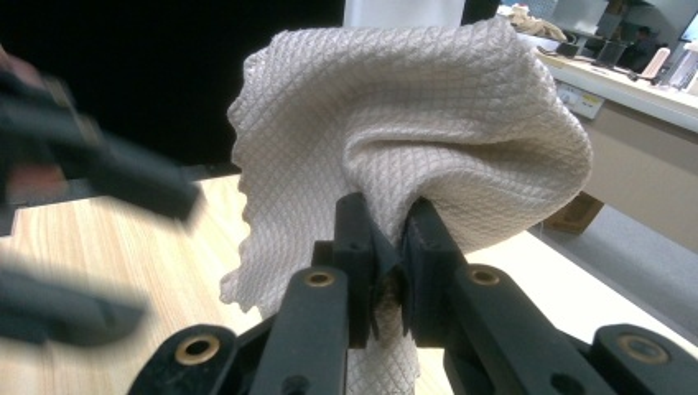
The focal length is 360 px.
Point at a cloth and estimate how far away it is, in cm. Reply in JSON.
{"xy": [412, 124], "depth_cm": 9.8}
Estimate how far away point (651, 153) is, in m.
1.26
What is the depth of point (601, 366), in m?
0.06
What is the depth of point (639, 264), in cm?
171.3
